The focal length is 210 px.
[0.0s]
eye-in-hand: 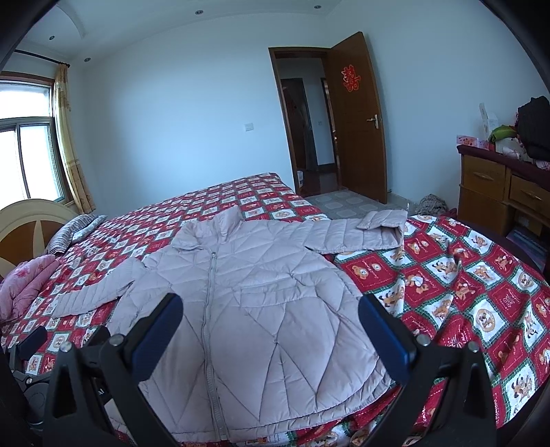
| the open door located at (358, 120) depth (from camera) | 7 feet |
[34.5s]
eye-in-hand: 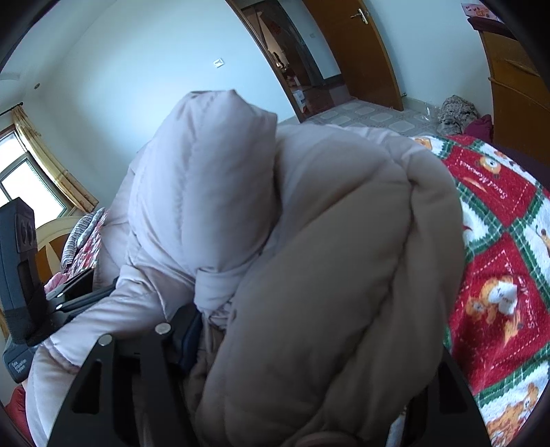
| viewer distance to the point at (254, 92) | 6 feet |
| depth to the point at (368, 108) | 6 feet |
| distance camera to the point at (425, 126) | 4 feet |
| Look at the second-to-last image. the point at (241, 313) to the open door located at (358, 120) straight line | 8 feet |
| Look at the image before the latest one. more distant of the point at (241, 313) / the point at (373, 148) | the point at (373, 148) |
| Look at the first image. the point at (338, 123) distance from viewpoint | 8 feet |
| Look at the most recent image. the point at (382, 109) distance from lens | 5 feet |
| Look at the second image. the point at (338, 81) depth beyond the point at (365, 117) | 4 feet |
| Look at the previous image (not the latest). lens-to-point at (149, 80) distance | 6 feet |
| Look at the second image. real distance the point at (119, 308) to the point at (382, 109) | 8 feet |
